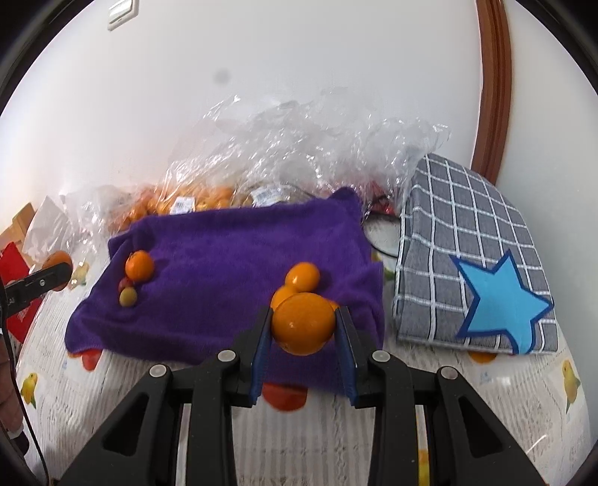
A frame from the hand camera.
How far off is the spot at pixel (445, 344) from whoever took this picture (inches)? 6.7
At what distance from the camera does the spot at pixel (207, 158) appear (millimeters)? 378
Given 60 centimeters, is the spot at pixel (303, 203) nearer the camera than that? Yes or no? Yes
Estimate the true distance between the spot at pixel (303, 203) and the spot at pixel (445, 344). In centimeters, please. 25.2
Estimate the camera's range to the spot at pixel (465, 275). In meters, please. 0.220
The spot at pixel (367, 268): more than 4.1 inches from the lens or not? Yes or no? Yes
